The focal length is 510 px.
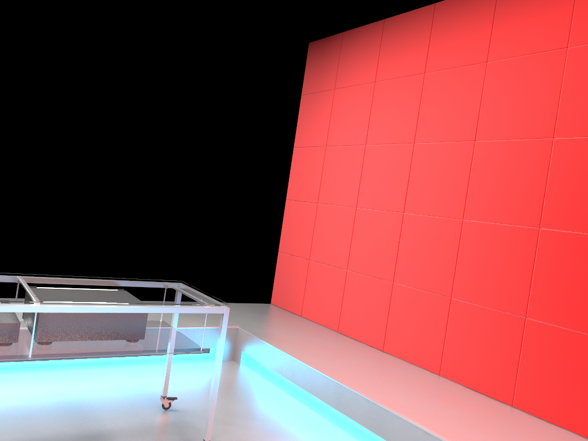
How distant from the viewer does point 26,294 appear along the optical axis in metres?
1.89

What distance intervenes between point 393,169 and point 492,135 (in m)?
0.82

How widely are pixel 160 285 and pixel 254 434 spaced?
89cm

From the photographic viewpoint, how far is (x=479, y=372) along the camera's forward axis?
9.84 feet

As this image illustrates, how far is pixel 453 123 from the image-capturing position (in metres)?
3.35

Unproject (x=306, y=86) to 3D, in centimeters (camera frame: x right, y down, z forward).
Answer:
(12, -126, 477)

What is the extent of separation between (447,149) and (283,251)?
1947 millimetres

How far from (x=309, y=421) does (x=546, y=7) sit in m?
2.70

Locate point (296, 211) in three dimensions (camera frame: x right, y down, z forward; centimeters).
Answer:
(2, -9, 468)

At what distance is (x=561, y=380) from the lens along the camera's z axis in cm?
262

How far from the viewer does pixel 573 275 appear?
2631 millimetres

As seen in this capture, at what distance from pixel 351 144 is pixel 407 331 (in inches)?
61.6

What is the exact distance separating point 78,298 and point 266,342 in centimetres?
167

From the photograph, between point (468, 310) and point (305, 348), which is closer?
point (468, 310)

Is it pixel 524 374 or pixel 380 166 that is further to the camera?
pixel 380 166

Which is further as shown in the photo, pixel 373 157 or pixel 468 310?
pixel 373 157

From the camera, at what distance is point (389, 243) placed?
3701 millimetres

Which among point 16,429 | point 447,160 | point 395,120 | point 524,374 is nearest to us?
point 16,429

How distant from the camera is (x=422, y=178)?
351 cm

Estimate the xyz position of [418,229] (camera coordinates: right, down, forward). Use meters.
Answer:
(0.85, 0.07, 3.49)

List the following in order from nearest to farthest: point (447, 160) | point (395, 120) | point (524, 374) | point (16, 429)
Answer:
point (16, 429), point (524, 374), point (447, 160), point (395, 120)

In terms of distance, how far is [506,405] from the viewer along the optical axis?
2.82 m

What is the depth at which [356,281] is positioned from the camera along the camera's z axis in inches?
155
